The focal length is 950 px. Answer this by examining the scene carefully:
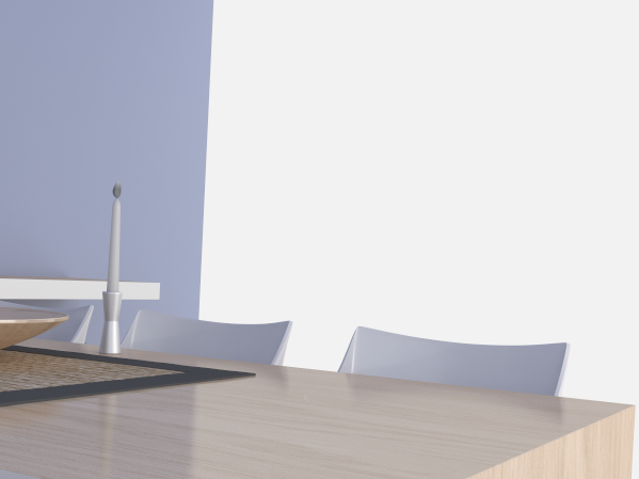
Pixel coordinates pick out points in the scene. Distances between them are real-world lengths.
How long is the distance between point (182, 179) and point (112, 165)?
48 centimetres

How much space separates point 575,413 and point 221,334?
1051mm

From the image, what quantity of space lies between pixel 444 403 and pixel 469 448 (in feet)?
1.19

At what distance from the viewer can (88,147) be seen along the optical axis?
148 inches

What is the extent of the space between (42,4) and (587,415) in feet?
9.29

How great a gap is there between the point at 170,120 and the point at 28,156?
88 cm

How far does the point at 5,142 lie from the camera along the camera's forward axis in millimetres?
3370

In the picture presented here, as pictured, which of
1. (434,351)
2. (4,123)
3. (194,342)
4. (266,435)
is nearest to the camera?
(266,435)

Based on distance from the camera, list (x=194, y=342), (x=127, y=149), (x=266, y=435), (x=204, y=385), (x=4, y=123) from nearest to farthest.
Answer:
(x=266, y=435) < (x=204, y=385) < (x=194, y=342) < (x=4, y=123) < (x=127, y=149)

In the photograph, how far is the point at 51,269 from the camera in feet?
11.7

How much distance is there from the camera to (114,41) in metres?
3.88

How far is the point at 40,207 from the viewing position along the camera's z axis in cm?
352

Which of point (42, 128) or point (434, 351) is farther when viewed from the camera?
point (42, 128)

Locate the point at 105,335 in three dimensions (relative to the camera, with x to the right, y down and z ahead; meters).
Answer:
(-0.43, 0.19, 1.85)

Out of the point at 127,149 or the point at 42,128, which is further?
the point at 127,149

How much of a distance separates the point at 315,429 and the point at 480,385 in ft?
2.91

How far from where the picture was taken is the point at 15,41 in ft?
11.2

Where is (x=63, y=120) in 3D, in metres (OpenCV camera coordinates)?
(-0.99, -0.46, 3.63)

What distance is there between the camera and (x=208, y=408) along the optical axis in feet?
3.91

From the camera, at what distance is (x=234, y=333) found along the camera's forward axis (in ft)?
7.23

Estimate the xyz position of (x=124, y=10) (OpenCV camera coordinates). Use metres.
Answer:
(-0.81, -0.95, 3.93)

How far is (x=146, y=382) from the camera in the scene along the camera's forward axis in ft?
4.56

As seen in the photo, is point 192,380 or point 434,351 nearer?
point 192,380
